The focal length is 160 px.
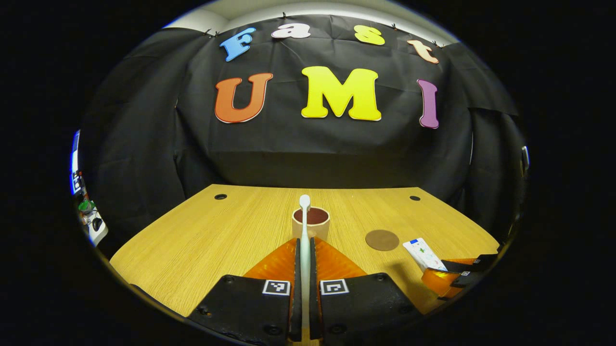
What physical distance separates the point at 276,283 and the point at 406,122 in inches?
28.81

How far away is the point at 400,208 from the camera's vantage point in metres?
0.46

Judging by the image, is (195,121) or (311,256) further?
(195,121)

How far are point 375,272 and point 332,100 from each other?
63.8 centimetres

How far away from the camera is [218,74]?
51.1 centimetres

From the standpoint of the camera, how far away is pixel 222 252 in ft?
0.84

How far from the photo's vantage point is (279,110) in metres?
0.56

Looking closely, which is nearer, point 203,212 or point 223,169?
point 203,212

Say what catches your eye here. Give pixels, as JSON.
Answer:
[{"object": "beige handled cup", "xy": [311, 222]}]

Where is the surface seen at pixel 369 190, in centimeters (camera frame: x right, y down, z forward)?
(27.4, 6.7, 62.1)

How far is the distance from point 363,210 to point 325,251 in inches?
15.31

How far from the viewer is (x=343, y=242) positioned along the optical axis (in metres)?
0.32

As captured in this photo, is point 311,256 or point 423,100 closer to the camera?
point 311,256

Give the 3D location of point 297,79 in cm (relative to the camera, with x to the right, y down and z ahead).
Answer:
(-3.9, -46.9, 52.9)

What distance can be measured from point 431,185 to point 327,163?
0.58 m

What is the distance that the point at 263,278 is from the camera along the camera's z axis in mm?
74

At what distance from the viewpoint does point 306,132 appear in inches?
22.58

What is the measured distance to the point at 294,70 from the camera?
518mm
